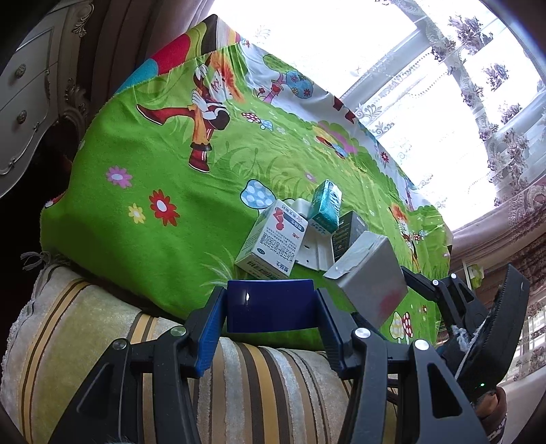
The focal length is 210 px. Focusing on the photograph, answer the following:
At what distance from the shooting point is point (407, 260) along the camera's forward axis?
0.45m

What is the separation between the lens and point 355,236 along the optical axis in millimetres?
265

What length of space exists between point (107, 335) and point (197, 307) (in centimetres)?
8.2

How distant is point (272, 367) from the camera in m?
0.13

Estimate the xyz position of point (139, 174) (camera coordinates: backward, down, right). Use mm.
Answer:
(-151, -53, -112)

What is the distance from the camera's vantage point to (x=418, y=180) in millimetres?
735

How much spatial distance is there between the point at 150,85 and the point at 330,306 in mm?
265

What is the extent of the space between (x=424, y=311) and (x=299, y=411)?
0.49 meters

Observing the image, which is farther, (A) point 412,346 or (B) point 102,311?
(B) point 102,311

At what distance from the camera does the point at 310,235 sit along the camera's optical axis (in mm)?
262

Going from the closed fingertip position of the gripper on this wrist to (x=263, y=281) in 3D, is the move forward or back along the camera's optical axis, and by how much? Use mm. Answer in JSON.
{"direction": "back", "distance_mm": 21}

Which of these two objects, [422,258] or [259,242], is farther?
[422,258]

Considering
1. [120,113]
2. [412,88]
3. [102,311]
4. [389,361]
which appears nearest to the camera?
[389,361]

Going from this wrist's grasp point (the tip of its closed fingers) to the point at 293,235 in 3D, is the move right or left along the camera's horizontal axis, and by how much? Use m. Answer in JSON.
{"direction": "right", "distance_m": 0.024}

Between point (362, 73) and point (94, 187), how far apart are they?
775mm

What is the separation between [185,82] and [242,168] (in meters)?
0.15

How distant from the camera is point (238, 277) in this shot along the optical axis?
0.20 meters

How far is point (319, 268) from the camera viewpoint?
0.806 feet

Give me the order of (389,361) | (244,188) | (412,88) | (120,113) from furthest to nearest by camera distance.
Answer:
(412,88) → (244,188) → (120,113) → (389,361)

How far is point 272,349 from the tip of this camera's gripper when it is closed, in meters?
0.07

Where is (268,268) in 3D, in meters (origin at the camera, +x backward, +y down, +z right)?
(-0.176, 0.027, -0.001)

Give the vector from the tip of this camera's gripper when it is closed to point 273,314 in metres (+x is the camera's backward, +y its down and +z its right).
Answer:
(0.024, 0.007, 0.003)

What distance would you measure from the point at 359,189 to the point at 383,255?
1.044 feet

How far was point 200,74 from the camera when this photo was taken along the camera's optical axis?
236 millimetres

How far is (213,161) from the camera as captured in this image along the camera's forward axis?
0.787 feet

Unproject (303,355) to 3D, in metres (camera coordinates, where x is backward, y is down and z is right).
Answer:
(-0.169, 0.109, 0.031)

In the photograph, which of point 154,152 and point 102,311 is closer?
point 102,311
